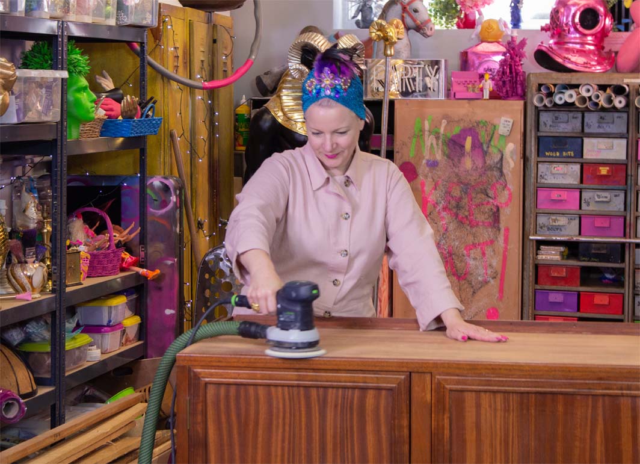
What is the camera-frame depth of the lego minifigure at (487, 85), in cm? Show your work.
Edges: (484, 73), (488, 99)
True span across the line of sight ≈ 15.2 cm
Apparent span = √((488 − 484)² + (99 − 73)²) = 26 px
Focal length ≈ 830 px
Depth = focal length × true span / apparent span = 830 × 15.2 / 26 = 485.2 cm
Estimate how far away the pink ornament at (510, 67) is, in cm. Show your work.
Edges: (511, 36), (510, 99)
True span across the line of sight ≈ 36.4 cm
Apparent span = √((511 − 510)² + (99 − 36)²) = 63 px
Depth = focal length × true span / apparent span = 830 × 36.4 / 63 = 479.6 cm
